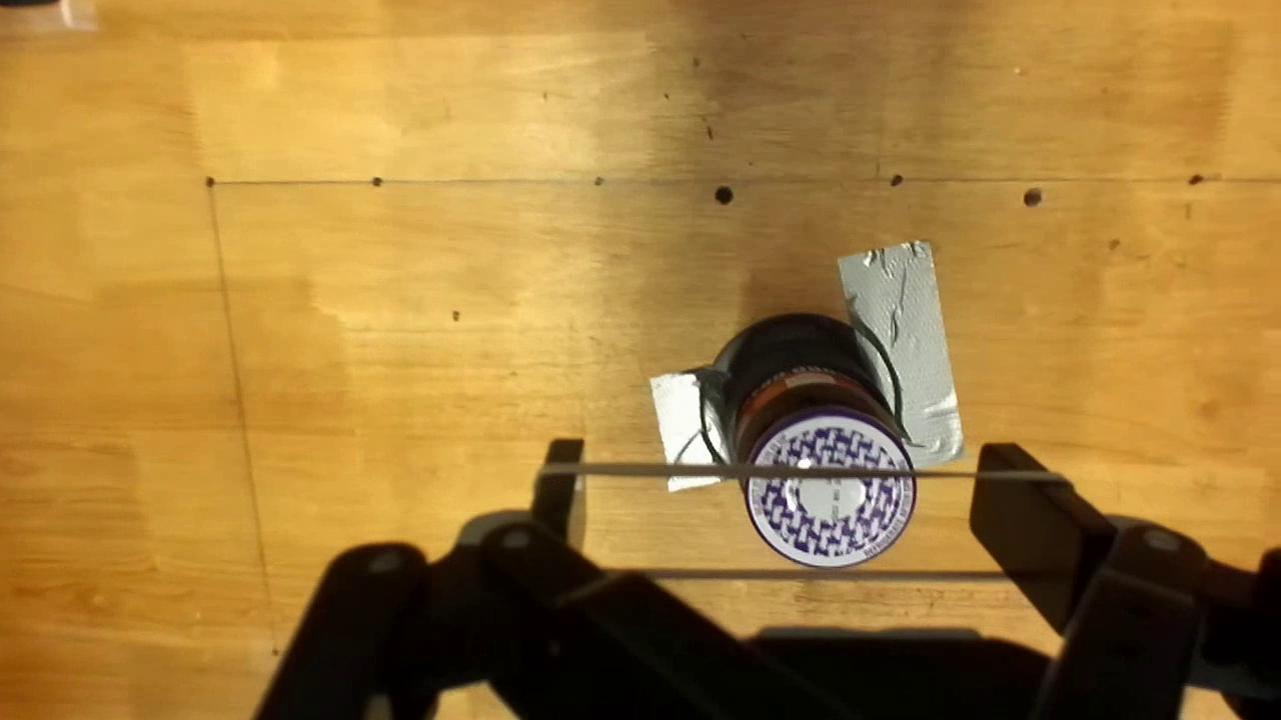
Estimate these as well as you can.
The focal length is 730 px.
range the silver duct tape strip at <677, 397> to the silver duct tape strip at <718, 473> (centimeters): 5
